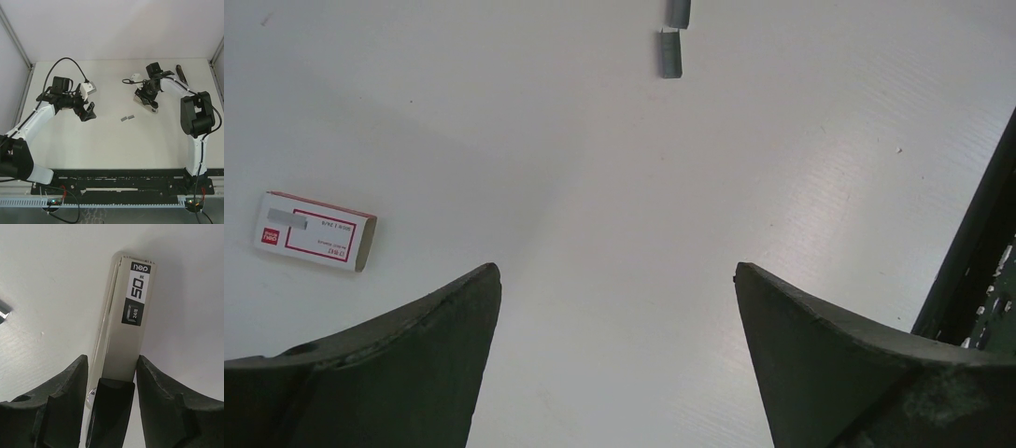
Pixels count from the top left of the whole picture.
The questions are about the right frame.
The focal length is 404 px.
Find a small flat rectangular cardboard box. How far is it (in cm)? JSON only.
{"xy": [315, 231], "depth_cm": 26.8}
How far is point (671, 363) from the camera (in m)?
0.292
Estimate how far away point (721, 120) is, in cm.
30.0
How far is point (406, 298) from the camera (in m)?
0.282
